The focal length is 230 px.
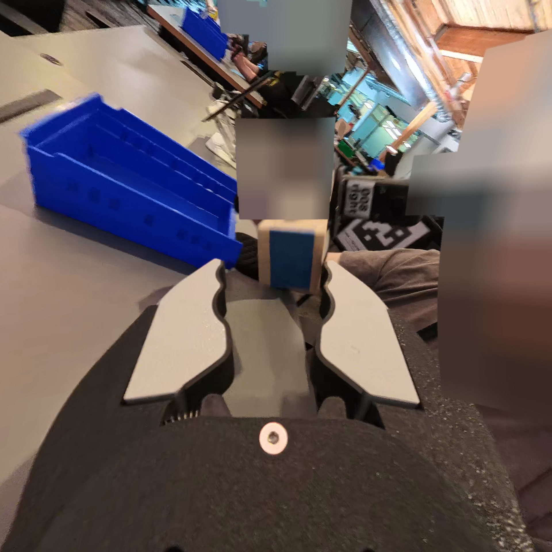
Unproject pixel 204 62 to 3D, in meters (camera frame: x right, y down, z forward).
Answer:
(-0.460, -1.370, 1.484)

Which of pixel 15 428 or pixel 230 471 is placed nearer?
pixel 230 471

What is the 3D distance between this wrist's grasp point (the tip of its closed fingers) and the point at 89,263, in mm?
302

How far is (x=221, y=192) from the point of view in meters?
0.53

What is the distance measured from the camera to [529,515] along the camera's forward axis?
215 mm

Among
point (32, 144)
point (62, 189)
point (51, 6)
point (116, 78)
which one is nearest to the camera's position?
point (32, 144)

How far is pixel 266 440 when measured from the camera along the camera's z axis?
0.05 metres

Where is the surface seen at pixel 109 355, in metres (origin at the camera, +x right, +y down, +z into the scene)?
(-0.051, 0.024, 0.071)

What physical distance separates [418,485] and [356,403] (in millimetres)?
22

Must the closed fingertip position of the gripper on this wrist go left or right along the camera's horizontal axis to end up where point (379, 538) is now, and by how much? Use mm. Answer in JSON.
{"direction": "right", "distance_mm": 18}

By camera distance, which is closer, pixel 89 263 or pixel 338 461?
pixel 338 461

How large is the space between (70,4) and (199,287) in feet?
14.09

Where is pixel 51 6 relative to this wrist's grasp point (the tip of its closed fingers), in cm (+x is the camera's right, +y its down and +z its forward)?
(-90.8, -108.3, 79.4)

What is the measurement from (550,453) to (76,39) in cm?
137.5

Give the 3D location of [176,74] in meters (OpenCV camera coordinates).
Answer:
(-0.486, -0.978, 1.127)

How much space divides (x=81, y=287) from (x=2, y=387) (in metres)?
0.12

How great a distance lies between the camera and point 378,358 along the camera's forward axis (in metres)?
0.07

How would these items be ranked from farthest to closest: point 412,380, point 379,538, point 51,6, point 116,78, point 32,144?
point 51,6 > point 116,78 > point 32,144 > point 412,380 > point 379,538

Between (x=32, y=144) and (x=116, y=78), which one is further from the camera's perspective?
(x=116, y=78)

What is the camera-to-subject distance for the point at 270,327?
456 mm

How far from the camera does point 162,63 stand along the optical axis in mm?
1094

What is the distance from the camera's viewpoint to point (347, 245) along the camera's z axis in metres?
0.93

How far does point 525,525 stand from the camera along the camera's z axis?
21.3 centimetres

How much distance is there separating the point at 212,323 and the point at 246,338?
0.33 m

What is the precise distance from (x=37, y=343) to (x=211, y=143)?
878 mm

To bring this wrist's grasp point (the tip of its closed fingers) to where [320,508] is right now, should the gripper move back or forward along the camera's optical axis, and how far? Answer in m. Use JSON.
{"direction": "back", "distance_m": 0.104}

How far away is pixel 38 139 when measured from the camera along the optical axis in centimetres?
27.4
